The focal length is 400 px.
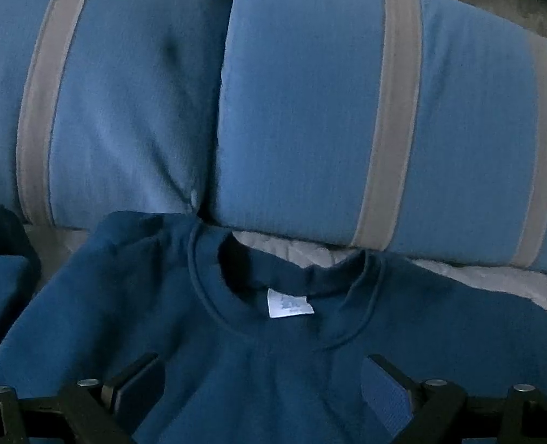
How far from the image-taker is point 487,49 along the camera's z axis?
393 mm

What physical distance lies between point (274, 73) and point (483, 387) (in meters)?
0.349

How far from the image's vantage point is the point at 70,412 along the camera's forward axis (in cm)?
7.5

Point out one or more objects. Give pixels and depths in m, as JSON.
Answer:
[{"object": "navy sweatshirt", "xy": [138, 298], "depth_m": 0.276}]

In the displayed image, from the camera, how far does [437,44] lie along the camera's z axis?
1.274ft

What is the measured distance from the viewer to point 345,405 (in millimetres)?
250

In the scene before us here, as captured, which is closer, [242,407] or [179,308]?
[242,407]

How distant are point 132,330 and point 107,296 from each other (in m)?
0.029

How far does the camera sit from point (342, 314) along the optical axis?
0.328 meters

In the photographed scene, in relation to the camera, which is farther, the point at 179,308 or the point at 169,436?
the point at 179,308

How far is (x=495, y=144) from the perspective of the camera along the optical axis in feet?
1.330

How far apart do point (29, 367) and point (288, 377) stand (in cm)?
17.3

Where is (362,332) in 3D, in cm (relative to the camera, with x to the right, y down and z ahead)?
(7.4, 9.0, 31.8)

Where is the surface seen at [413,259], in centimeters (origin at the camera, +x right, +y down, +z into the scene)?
(16.2, 4.1, 44.5)

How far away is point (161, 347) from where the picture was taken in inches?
10.13

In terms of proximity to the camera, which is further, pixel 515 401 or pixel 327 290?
pixel 327 290

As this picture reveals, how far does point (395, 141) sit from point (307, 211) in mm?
120

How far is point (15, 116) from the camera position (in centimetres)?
34.9
